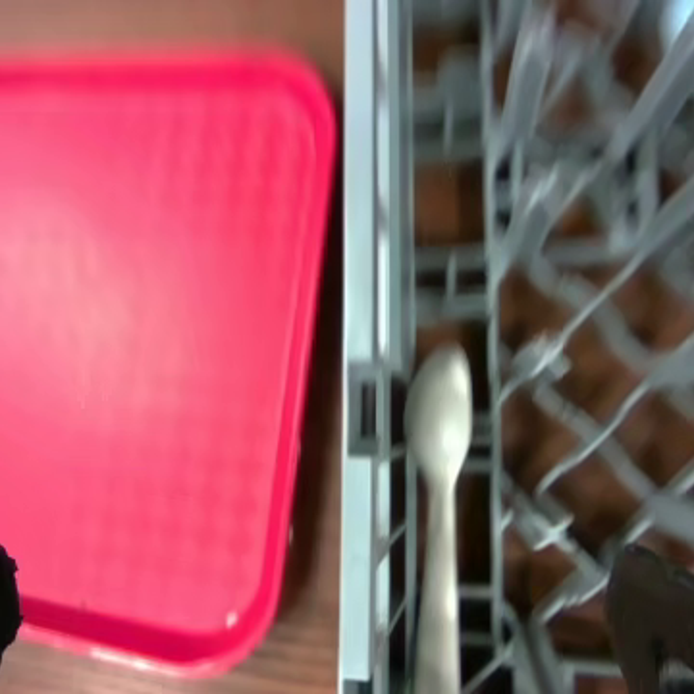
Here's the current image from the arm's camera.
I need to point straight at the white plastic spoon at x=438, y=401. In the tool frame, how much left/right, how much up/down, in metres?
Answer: Right: 0.050 m and down: 0.053 m
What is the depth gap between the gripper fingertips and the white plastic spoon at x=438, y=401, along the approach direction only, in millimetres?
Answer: 146 mm
